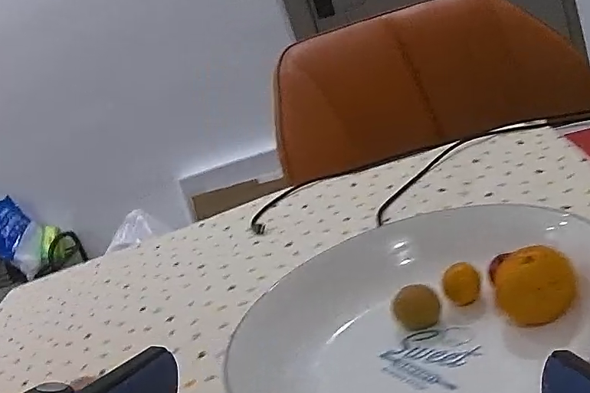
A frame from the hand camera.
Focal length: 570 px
A person stands in front of the camera, facing it. Which of their hands, right or left, is nearer to the small yellow fruit at (x=414, y=303)?
Answer:
left
A list of the two items meant to run from right to left was accidentally written left to right. Which item heads that mistaken list, the small yellow fruit at (x=414, y=303) or the orange at (x=538, y=286)?
Answer:
the small yellow fruit
